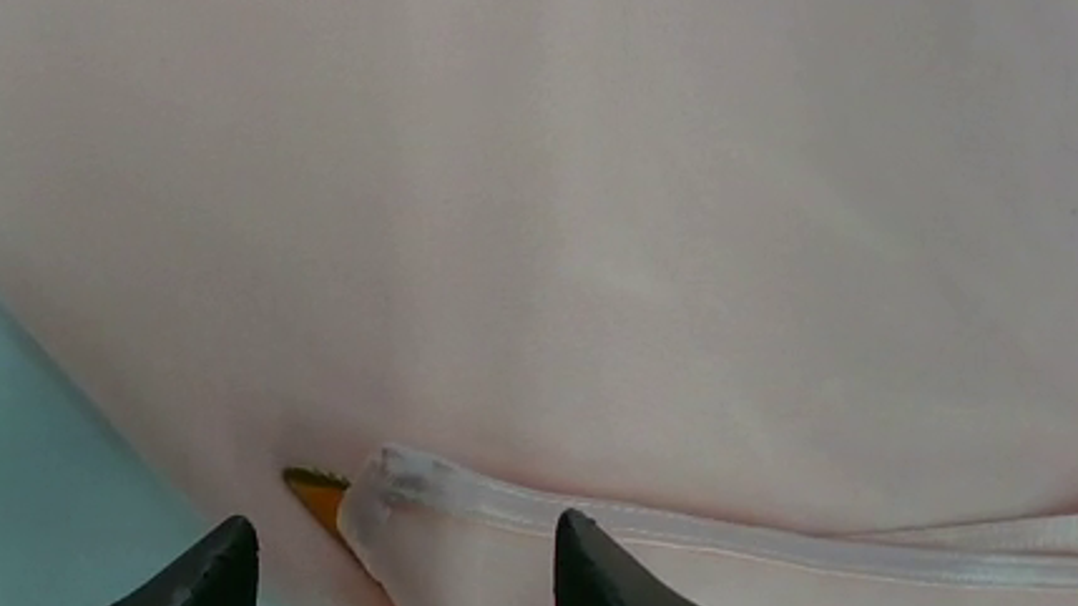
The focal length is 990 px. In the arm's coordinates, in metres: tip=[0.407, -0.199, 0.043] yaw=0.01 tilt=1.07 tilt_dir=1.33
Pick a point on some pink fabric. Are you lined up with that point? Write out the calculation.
Pink fabric: pixel (589, 149)
Where the gripper would land if lowered vertically: (336, 537)
Error right in the image ≈ 0.054 m
Error up in the image ≈ 0.079 m
Image right, in the arm's axes = (cos(yaw), sin(yaw)) = (cos(0.01), sin(0.01)) = (1.000, 0.010)
Image up, in the arm's axes = (-sin(yaw), cos(yaw)) = (-0.010, 1.000)
Move = error right × image right + error up × image up = 0.054 × (1.000, 0.010) + 0.079 × (-0.010, 1.000) = (0.053, 0.080) m
New position = tip + move = (0.407, -0.199) + (0.053, 0.080) = (0.460, -0.119) m
Distance to move = √(0.053² + 0.080²) = 0.096 m
Lined up (within 0.02 m)? 0.096 ≥ 0.02, so no
